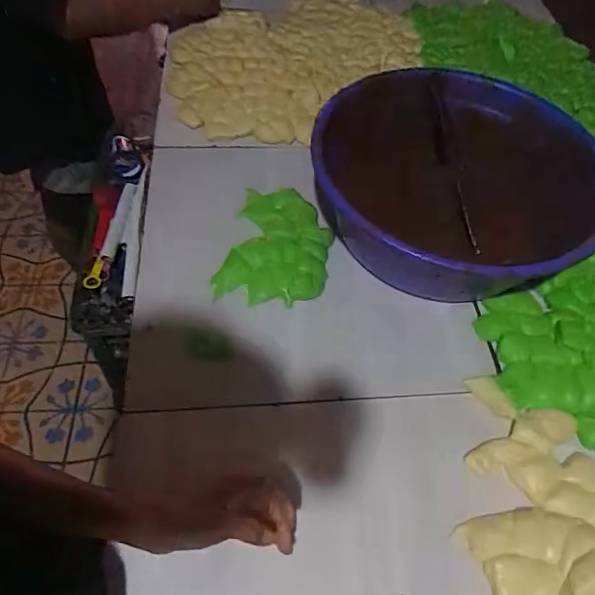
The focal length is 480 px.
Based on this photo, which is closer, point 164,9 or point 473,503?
point 473,503

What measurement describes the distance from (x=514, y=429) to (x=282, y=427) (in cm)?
29.1

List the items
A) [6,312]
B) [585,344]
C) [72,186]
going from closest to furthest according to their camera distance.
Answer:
[585,344] → [72,186] → [6,312]

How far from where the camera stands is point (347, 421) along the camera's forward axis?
596mm

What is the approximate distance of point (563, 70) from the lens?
3.569 ft

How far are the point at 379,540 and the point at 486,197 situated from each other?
1.844ft

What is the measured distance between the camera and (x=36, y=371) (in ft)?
5.221

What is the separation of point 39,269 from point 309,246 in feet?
4.863

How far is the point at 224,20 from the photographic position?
1.134 meters

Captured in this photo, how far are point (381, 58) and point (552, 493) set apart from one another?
36.48 inches

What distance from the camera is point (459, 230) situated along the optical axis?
82.7 cm

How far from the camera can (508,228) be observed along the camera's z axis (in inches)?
32.09

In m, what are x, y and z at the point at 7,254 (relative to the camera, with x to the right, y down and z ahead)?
(-1.112, -0.167, 1.823)

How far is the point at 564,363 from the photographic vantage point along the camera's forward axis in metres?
0.645

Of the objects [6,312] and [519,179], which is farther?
[6,312]

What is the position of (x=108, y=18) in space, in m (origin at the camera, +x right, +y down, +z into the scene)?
(-0.426, -0.628, 1.069)

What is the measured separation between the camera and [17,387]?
1.548 m

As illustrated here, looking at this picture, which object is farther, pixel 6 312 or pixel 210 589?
pixel 6 312

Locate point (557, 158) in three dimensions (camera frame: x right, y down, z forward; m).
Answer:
(0.412, -0.221, 0.755)

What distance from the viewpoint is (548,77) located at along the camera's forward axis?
1.093 meters

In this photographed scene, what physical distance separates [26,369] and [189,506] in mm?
1426

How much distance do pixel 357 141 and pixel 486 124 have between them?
0.678 feet

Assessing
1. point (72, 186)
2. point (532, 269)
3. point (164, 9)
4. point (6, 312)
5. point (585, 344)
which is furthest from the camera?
point (6, 312)
